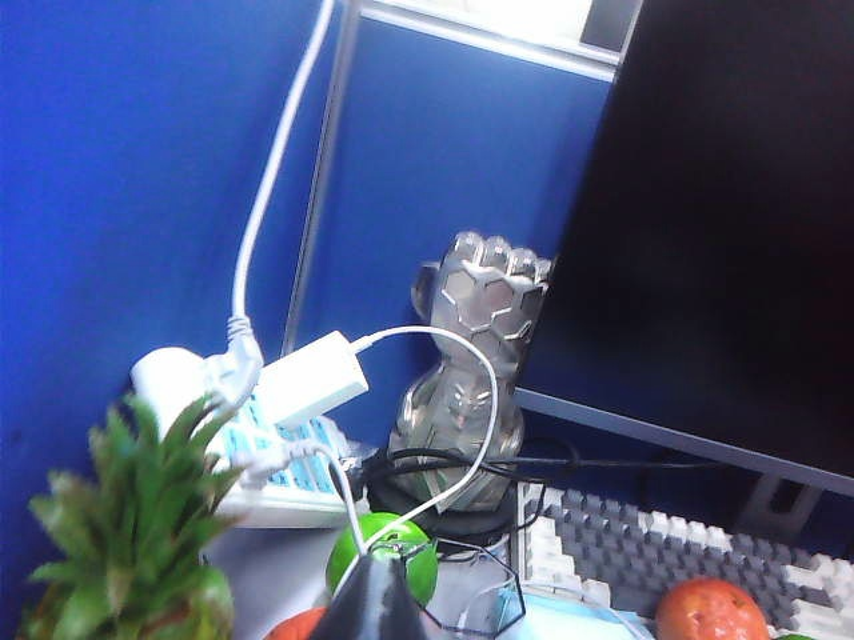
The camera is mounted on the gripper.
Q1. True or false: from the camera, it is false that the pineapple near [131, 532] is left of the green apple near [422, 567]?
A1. False.

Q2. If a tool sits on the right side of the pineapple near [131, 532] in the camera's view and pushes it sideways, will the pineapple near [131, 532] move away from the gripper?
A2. Yes.

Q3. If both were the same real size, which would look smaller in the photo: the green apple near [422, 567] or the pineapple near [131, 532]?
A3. The green apple.

